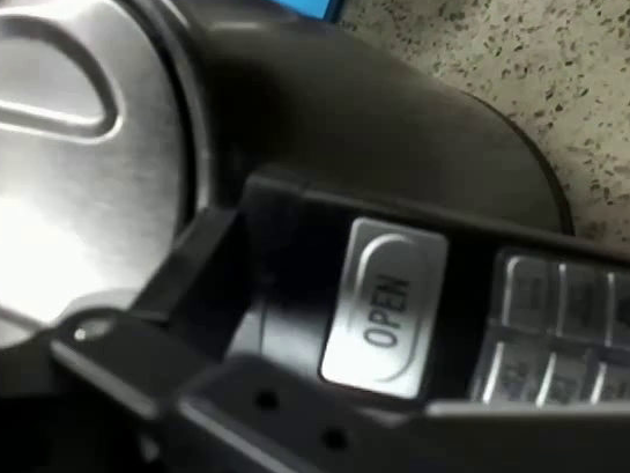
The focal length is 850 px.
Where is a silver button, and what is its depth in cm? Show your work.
Location: (377, 346)
Edge pixels: (367, 389), (405, 227)
Span in pixels = sqrt((405 - 367)^2 + (389 - 227)^2) = 166 px
Actual span ≈ 3.0 cm
Depth = focal length * actual span / span in pixels = 850 * 3.0 / 166 = 15.4 cm
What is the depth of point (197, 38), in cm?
17.6
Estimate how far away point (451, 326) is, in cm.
15.6
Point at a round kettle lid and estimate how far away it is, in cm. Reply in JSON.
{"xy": [13, 178], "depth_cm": 18.5}
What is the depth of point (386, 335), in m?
0.155
